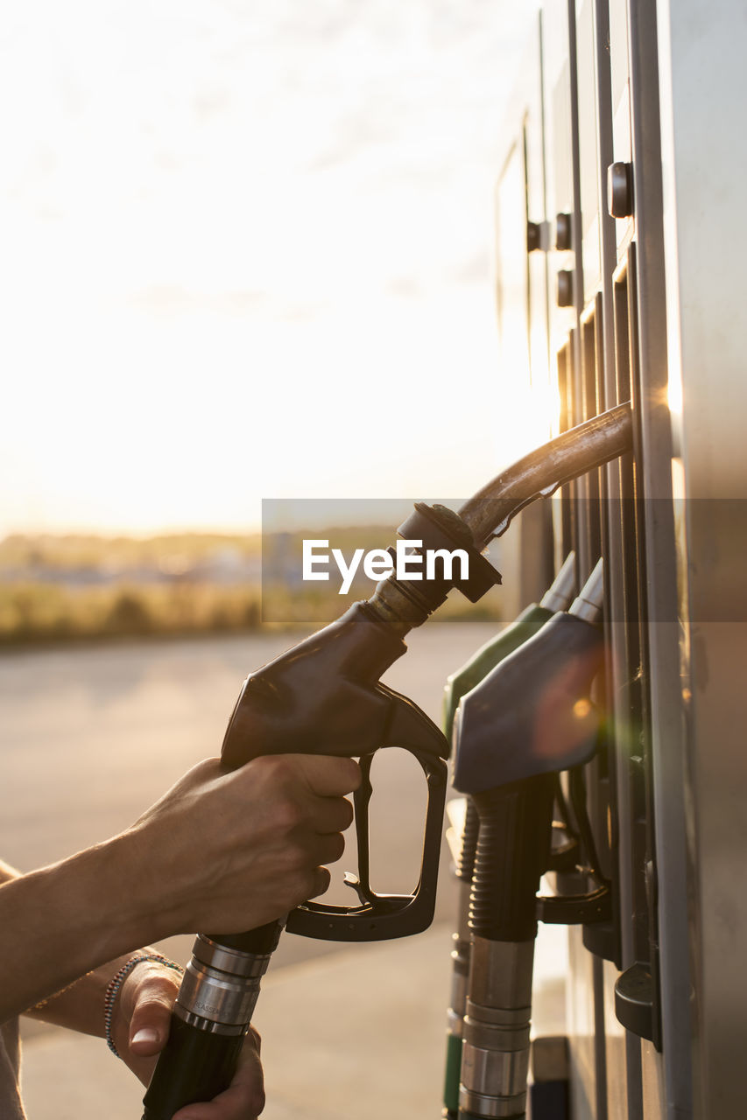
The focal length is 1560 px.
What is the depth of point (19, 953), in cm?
87.4
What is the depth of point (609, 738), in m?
0.919
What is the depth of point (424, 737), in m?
0.858
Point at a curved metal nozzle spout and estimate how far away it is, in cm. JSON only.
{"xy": [514, 500], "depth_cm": 84.2}
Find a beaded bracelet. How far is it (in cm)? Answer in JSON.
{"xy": [119, 983], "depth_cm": 109.3}
